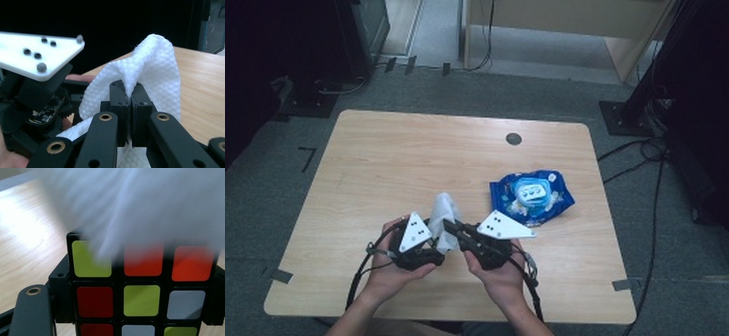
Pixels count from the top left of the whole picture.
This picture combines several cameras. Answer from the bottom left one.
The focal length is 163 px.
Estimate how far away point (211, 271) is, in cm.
6.9
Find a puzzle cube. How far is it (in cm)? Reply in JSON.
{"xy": [141, 294], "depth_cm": 7.2}
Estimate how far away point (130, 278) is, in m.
0.071
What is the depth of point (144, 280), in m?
0.071
